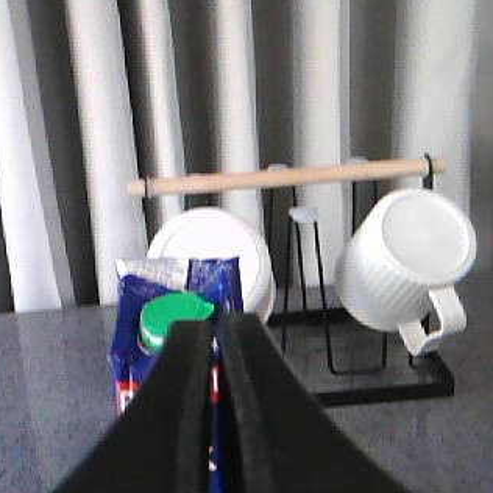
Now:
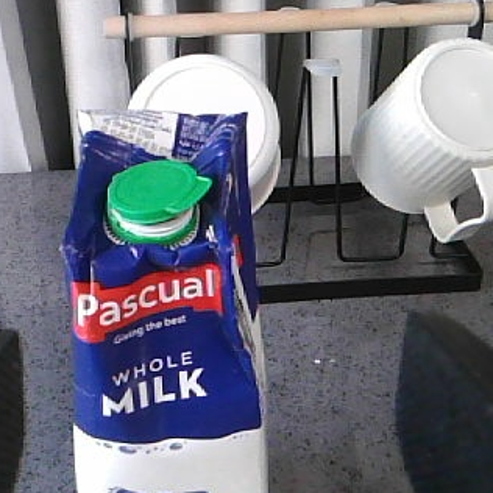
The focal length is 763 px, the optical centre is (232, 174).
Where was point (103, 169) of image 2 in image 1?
[136, 301]
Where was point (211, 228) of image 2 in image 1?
[215, 340]
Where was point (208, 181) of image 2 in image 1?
[211, 306]
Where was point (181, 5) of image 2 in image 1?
[189, 161]
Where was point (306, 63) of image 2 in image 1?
[291, 211]
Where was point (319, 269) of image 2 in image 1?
[315, 382]
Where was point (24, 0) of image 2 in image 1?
[59, 163]
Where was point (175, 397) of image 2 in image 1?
hidden
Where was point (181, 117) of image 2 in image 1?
[191, 261]
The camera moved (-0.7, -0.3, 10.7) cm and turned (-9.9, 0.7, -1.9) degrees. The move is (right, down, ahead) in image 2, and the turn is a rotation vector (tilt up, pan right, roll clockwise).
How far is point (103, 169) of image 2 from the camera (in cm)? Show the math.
Match in image 1: (136, 301)
Lens distortion: small
With the camera's turn undone = (136, 301) rotated by (9.9, -0.7, 1.9) degrees = (126, 165)
Disparity in x = 126 − 103 = 23 px
Pixels from centre = 126 − 232 = -106 px
Depth = (focal length × move right − pixels from centre × move ahead) / disparity = (763 × (-0.7) − (-106) × 10.7) / 23 = (-534.1 − (-1134.2)) / 23 = 600.1 / 23 = 26.1 cm
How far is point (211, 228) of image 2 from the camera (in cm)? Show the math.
Match in image 1: (215, 340)
Lens distortion: small
With the camera's turn undone = (215, 340) rotated by (9.9, -0.7, 1.9) degrees = (203, 205)
Disparity in y = 205 − 228 = -23 px
Pixels from centre = 205 − 174 = 31 px
Depth = (focal length × move down − pixels from centre × move ahead) / disparity = (763 × (-0.3) − 31 × 10.7) / (-23) = (-228.9 − 331.7) / (-23) = -560.6 / (-23) = 24.4 cm
